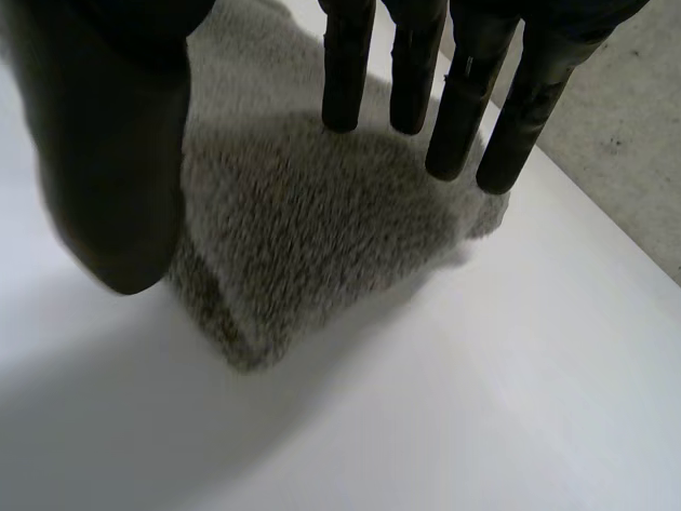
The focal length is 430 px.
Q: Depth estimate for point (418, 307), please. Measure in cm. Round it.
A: about 23 cm
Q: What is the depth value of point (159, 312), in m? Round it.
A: about 0.14 m
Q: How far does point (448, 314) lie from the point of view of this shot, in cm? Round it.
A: about 24 cm
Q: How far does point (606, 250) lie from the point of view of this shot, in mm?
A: about 511 mm
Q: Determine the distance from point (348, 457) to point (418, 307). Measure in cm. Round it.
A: about 10 cm
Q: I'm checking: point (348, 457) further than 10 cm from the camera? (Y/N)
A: Y
